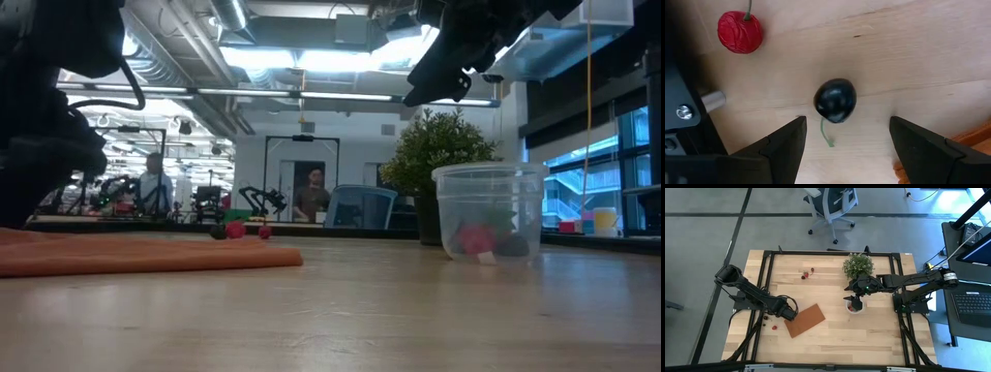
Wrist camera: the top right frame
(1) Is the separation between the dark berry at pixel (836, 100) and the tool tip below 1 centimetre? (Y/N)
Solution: N
